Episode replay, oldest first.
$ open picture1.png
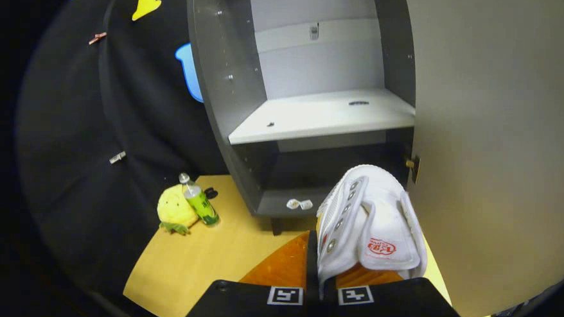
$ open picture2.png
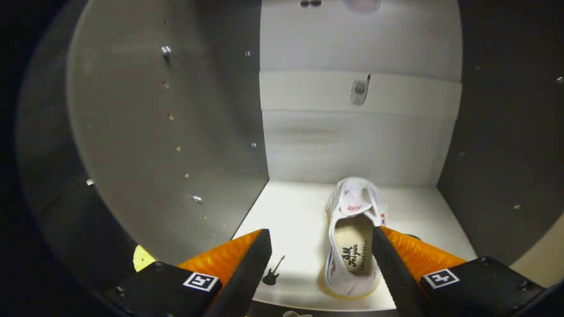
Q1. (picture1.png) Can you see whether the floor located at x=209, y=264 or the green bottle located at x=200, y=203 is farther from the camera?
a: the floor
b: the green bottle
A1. b: the green bottle

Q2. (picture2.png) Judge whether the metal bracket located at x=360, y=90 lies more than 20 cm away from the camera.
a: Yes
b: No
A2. a: Yes

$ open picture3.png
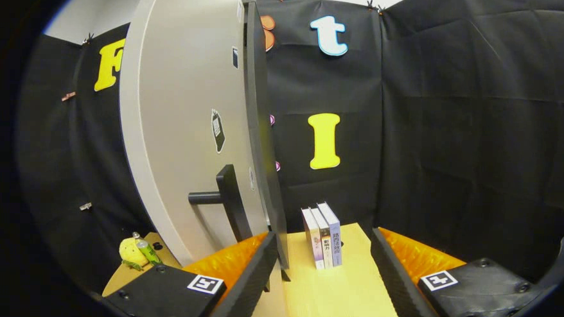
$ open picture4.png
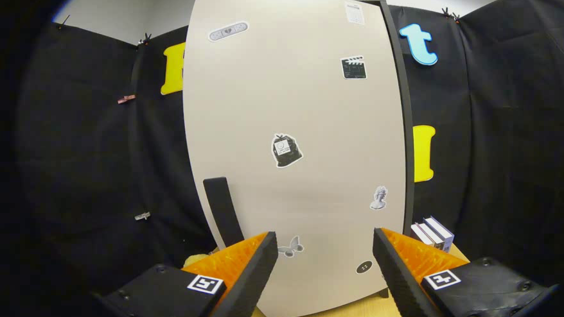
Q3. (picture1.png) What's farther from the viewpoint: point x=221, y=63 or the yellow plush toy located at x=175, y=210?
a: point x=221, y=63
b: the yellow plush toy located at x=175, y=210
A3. b: the yellow plush toy located at x=175, y=210

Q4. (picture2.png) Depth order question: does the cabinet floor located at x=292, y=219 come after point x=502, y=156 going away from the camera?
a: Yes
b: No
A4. a: Yes

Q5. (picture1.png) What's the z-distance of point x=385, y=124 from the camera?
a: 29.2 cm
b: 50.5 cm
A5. a: 29.2 cm

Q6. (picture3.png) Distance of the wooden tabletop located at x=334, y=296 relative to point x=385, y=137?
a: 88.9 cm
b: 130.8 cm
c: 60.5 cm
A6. a: 88.9 cm

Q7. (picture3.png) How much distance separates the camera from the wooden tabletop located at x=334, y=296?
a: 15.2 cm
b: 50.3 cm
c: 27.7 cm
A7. b: 50.3 cm

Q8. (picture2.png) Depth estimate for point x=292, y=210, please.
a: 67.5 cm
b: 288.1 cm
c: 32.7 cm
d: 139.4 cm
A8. c: 32.7 cm

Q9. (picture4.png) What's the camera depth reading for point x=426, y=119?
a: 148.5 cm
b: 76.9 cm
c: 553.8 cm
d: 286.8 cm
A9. b: 76.9 cm

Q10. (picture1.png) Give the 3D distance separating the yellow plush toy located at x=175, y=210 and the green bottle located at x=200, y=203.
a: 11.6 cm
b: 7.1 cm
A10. a: 11.6 cm

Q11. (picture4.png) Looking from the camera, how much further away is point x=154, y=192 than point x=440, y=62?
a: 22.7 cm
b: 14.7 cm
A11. a: 22.7 cm

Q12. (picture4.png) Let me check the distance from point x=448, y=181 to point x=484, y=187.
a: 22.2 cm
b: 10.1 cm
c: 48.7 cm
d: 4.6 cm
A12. a: 22.2 cm

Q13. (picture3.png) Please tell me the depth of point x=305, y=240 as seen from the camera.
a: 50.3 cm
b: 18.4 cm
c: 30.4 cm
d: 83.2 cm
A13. d: 83.2 cm

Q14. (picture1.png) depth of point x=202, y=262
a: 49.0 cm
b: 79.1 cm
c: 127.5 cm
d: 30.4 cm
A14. a: 49.0 cm

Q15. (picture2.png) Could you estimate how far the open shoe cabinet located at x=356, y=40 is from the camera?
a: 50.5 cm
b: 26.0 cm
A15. b: 26.0 cm

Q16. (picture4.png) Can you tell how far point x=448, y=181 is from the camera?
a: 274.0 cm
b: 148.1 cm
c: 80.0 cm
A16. c: 80.0 cm

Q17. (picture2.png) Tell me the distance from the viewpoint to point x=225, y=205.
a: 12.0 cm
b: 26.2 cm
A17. b: 26.2 cm

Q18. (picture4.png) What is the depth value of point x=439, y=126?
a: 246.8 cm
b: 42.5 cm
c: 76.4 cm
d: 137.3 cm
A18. c: 76.4 cm

